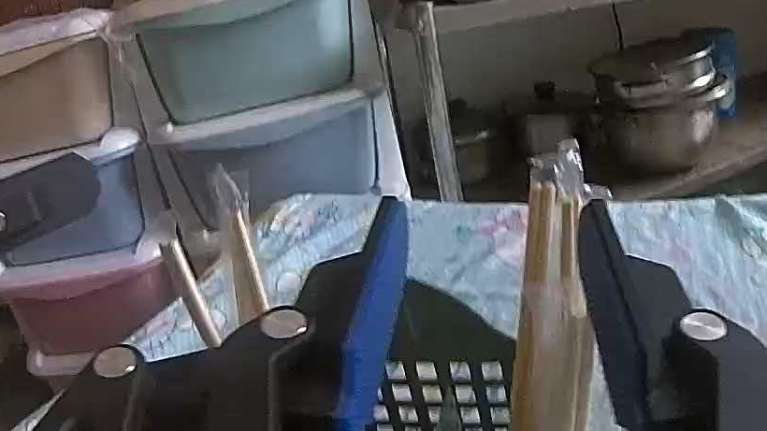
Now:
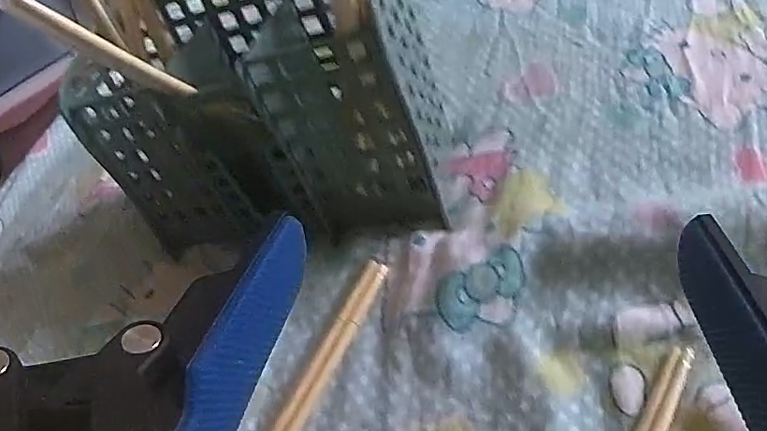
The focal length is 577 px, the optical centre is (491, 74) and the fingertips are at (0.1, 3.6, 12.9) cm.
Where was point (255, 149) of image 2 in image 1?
out of view
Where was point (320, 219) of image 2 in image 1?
out of view
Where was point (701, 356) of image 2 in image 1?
out of view
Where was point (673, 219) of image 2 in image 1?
out of view
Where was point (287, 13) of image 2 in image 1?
[450, 411]
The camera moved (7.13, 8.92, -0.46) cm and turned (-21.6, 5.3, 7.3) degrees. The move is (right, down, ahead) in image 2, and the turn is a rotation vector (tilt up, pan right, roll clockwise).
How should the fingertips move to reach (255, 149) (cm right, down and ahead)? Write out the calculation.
Match in image 1: out of view, so can't triangulate
Depth: about 24.2 cm
Right of the camera: about -10.6 cm
Down from the camera: about 3.3 cm
Offset = (right, down, depth) - fingertips = (-10.6, 3.3, 24.2) - (0.1, 3.6, 12.9) = (-10.7, -0.3, 11.3) cm
Between the fingers? no
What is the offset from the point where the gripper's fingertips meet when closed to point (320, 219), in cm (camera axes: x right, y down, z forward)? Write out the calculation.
Match in image 1: out of view, so can't triangulate
Depth: about 26.5 cm
Right of the camera: about -8.3 cm
Down from the camera: about 7.0 cm
Offset = (right, down, depth) - fingertips = (-8.3, 7.0, 26.5) - (0.1, 3.6, 12.9) = (-8.4, 3.4, 13.6) cm
Between the fingers? no
